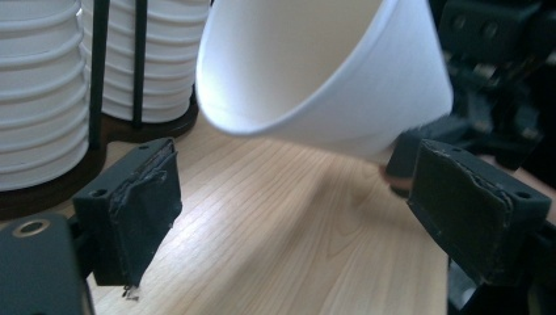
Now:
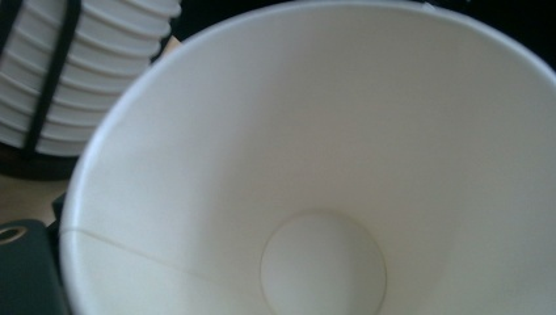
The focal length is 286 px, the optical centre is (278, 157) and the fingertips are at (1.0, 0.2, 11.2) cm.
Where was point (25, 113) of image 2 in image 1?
[128, 91]
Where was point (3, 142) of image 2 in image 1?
[118, 117]
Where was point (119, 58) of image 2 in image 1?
[182, 27]
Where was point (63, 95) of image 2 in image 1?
[150, 70]
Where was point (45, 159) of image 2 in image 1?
[149, 127]
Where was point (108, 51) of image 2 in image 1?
[173, 23]
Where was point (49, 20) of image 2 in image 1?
[127, 8]
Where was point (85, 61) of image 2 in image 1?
[159, 36]
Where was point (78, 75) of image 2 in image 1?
[156, 50]
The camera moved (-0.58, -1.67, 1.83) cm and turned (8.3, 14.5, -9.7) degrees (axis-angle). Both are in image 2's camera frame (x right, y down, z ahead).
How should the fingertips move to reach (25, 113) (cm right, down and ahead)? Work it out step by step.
Same point in image 1: (128, 91)
Lens distortion: small
Corrected for the turn = (128, 91) rotated by (-8.3, -14.5, 9.7) degrees = (40, 91)
Shift in y = 91 − 113 = -22 px
Pixels from centre = 91 − 157 = -66 px
Depth = (focal length × move down − pixels from centre × move ahead) / shift = (286 × (-1.67) − (-66) × 1.83) / (-22) = (-477.62 − (-120.78)) / (-22) = -356.84 / (-22) = 16.2 cm
Right of the camera ≈ -14.5 cm
Down from the camera ≈ -2.5 cm
From the fingertips = (right, down, depth) − fingertips = (-14.5, -2.5, 16.2) − (1.0, 0.2, 11.2) = (-15.5, -2.7, 5.0) cm
If I closed now, would that point be between the fingertips? no
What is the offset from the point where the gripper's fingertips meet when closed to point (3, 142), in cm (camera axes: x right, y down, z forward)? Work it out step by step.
Same point in image 1: (118, 117)
Lens distortion: small
Corrected for the turn = (118, 117) rotated by (-8.3, -14.5, 9.7) degrees = (17, 117)
Shift in y = 117 − 142 = -25 px
Pixels from centre = 117 − 157 = -40 px
Depth = (focal length × move down − pixels from centre × move ahead) / shift = (286 × (-1.67) − (-40) × 1.83) / (-25) = (-477.62 − (-73.2)) / (-25) = -404.42 / (-25) = 16.2 cm
Right of the camera = (x − centre x) × depth / focal length = (3 − 278) × 16.2 / 286 = -15.6 cm
Down from the camera = (y − centre y) × depth / focal length = (142 − 157) × 16.2 / 286 = -0.8 cm
From the fingertips = (right, down, depth) − fingertips = (-15.6, -0.8, 16.2) − (1.0, 0.2, 11.2) = (-16.6, -1.0, 5.0) cm
If I closed now, would that point be between the fingertips? no
